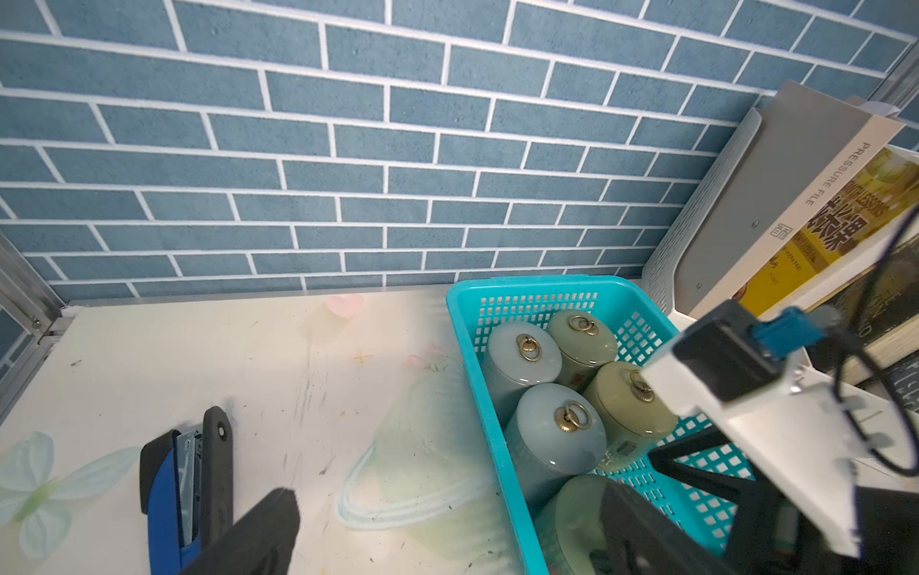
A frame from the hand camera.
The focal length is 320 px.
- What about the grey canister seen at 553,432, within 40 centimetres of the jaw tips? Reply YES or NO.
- YES.
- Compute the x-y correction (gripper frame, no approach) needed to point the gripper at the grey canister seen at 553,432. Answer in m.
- Move 0.088 metres right and 0.122 metres down.
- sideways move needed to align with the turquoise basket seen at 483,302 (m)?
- That's 0.040 metres right.
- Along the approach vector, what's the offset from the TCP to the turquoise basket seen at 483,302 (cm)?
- Looks like 28.4 centimetres.
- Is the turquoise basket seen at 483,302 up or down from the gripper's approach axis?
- Move down.
